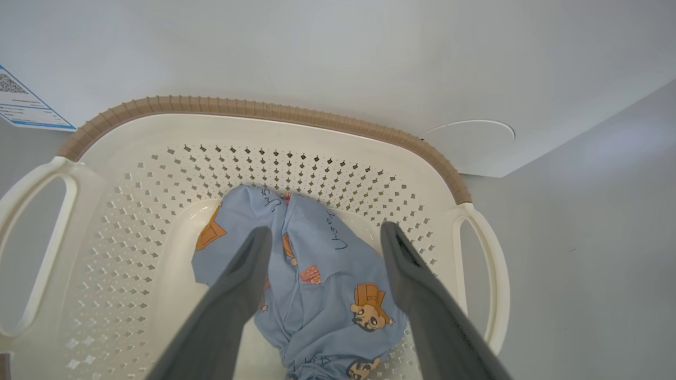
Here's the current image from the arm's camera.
foreground pick, the point at (273, 57) vs the point at (26, 246): The point at (273, 57).
the point at (235, 55) camera distance: 17.8 cm.
lens-to-point at (260, 69) distance: 19.1 cm.
